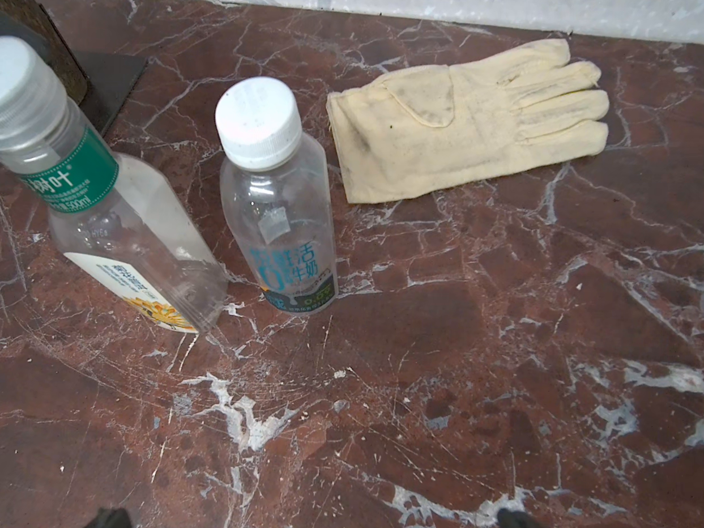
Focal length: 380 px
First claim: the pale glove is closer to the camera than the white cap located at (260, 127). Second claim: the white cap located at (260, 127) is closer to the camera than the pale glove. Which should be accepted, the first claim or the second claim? The second claim.
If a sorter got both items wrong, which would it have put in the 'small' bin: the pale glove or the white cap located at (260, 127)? The pale glove.
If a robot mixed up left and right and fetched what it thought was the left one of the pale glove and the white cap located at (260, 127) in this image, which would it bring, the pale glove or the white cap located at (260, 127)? The pale glove.
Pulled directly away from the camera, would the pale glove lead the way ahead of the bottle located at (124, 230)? Yes.
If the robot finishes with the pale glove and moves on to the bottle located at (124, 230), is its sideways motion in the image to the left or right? Left.
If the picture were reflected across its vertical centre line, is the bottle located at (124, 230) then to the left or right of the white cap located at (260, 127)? Right.
